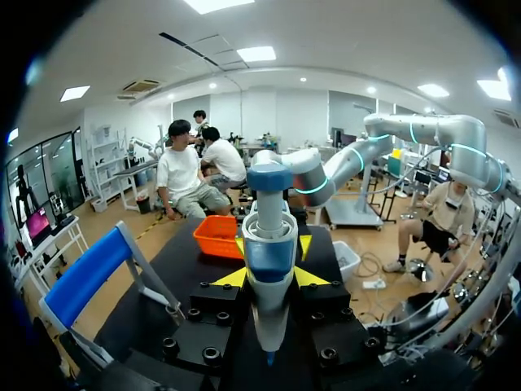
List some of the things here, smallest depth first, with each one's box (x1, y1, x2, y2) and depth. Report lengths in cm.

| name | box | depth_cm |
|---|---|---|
| orange plastic basket | [193, 215, 243, 259] | 71.0 |
| white power strip | [363, 278, 386, 289] | 118.9 |
| white plastic basket | [333, 241, 361, 282] | 133.3 |
| black trash bin | [137, 197, 151, 214] | 244.6 |
| computer monitor | [330, 127, 344, 147] | 450.1 |
| computer monitor | [340, 134, 357, 147] | 457.5 |

